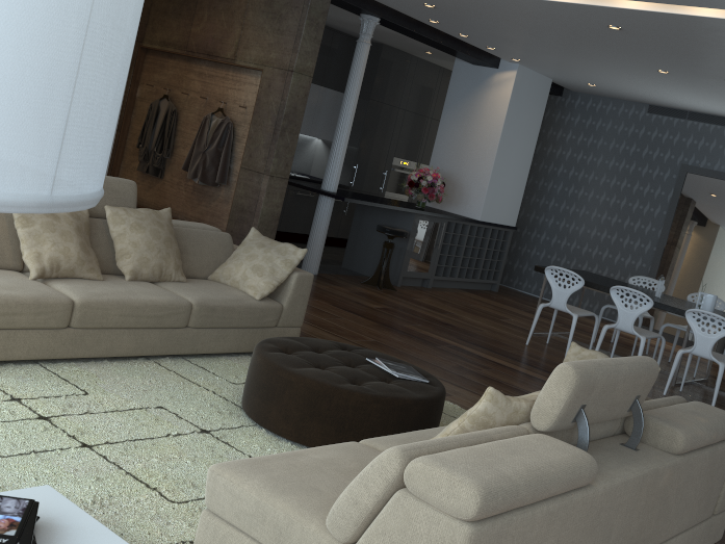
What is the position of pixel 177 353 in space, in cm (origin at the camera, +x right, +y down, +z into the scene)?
(-109, 47, 552)

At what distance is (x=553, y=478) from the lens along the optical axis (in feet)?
9.09

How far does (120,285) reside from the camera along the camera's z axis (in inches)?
212

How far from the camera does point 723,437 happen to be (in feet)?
13.4

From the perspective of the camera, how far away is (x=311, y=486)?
9.93 ft

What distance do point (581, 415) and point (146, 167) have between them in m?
7.56

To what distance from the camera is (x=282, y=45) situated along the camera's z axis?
874cm

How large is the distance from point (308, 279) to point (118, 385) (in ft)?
5.74

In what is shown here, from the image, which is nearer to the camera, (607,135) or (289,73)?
(289,73)

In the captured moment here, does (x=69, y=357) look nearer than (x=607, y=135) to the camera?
Yes

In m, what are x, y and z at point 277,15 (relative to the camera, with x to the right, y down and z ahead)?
(-0.82, -2.47, 8.80)

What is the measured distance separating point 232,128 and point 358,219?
2.59 meters

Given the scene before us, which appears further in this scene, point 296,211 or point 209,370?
point 296,211

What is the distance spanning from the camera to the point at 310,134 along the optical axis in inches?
508

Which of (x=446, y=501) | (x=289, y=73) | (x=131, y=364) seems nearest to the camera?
(x=446, y=501)

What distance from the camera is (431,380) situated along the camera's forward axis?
16.5 ft

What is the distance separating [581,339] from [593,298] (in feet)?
8.66

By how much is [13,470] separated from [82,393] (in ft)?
3.40

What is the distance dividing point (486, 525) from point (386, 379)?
7.73 ft

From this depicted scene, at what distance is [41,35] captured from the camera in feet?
2.68

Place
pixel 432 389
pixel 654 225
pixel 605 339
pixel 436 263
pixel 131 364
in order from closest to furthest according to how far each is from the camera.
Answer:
pixel 432 389 → pixel 131 364 → pixel 605 339 → pixel 436 263 → pixel 654 225

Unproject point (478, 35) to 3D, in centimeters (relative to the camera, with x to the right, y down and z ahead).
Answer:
(129, -261, 1005)

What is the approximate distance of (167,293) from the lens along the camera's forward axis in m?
5.49
